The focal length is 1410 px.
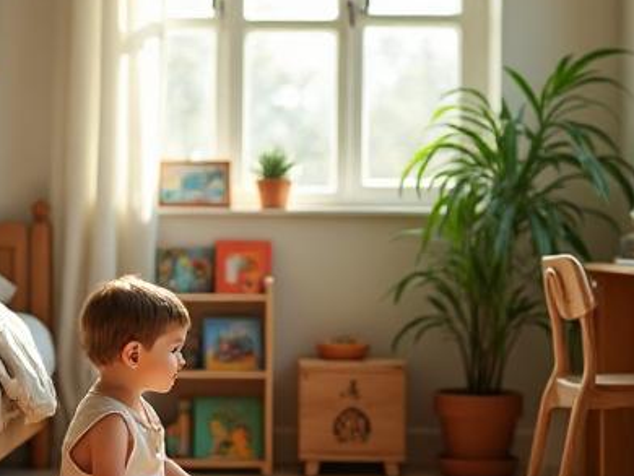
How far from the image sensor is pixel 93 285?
15.3ft

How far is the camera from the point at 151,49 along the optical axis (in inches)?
186

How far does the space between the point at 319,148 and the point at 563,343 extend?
1604mm

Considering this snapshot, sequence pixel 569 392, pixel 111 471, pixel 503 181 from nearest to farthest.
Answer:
pixel 111 471 → pixel 569 392 → pixel 503 181

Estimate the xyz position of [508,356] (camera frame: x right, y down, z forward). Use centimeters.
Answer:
(64, 40, 487)

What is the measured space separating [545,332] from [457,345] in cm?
30

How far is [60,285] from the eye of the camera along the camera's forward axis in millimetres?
4678

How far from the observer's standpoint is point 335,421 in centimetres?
456

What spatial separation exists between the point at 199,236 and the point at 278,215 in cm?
29

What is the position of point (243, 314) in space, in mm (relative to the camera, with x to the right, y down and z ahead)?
(-254, 262, 4849)

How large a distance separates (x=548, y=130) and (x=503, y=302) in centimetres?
68

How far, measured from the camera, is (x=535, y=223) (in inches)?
173

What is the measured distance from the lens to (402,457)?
4.54 m

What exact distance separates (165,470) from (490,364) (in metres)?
1.79

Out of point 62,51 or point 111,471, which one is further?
point 62,51

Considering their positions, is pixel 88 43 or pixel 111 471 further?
pixel 88 43

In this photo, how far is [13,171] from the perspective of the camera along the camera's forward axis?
483 centimetres

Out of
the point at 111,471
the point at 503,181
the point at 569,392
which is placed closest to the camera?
the point at 111,471

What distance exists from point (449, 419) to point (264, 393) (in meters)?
0.64

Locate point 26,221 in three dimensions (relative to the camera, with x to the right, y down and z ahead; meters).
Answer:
(-1.00, -0.06, 4.83)

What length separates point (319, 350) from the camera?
186 inches

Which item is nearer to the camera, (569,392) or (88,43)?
(569,392)

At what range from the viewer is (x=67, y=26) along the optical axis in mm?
4743
